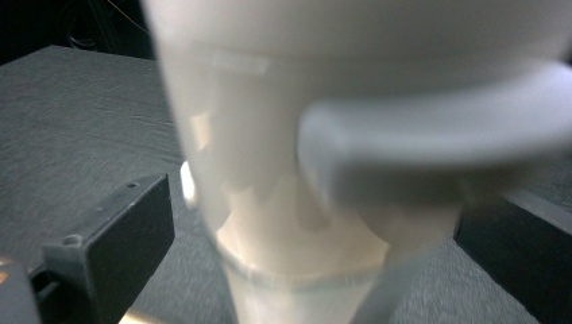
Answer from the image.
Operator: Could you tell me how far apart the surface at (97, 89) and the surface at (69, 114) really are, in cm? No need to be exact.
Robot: about 4 centimeters
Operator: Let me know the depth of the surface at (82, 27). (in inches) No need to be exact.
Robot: about 46 inches
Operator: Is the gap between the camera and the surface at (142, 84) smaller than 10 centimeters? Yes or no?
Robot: no
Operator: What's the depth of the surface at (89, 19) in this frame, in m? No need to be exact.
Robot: about 1.10 meters
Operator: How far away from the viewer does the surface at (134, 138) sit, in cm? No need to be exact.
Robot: about 24 centimeters
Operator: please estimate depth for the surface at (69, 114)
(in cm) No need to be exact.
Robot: about 27 centimeters
